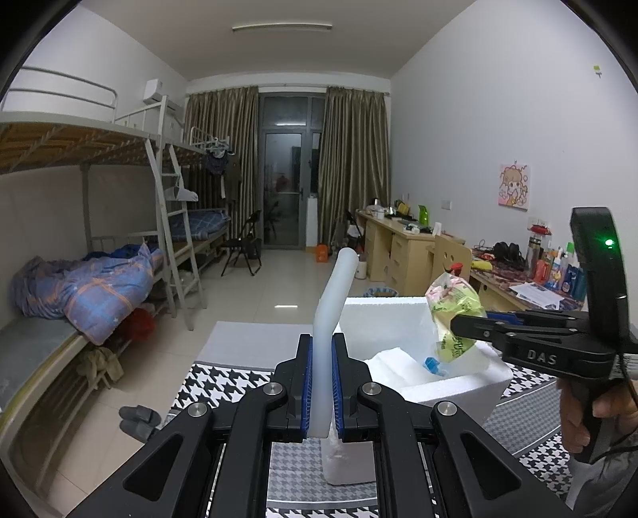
(1) How far does the camera sit from the spot at 209,257, in feet? Round it. Number only.
Solution: 10
(2) Identify the one closer to the camera: the spot at 514,163 or the spot at 212,267.
Solution: spot at 514,163
(3) In the actual world, the spot at 276,360 is how far from the spot at 209,257, in feet? Round it. Number only.
Solution: 10
